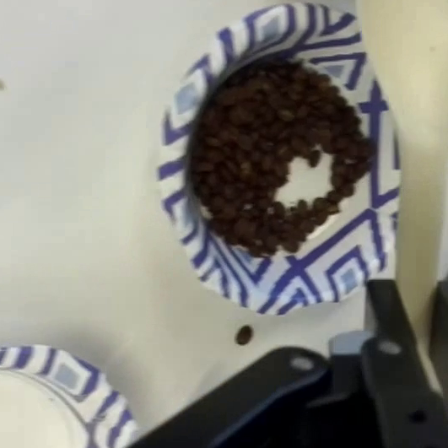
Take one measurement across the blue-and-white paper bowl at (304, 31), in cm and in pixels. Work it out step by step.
True size ≈ 14.2 cm
Edge pixels: (243, 18), (310, 304)
Size in pixels = √((310 − 243)² + (304 − 18)²) = 294 px
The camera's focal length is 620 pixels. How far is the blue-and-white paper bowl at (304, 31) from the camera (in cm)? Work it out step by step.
Distance from the camera = focal length × true size / size in pixels = 620 × 14.2 / 294 = 29.9 cm
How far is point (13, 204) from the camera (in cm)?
27.2
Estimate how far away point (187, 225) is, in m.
0.277
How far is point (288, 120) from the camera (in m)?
0.317
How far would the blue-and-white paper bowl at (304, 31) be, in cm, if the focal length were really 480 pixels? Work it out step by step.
Distance from the camera = focal length × true size / size in pixels = 480 × 14.2 / 294 = 23.2 cm
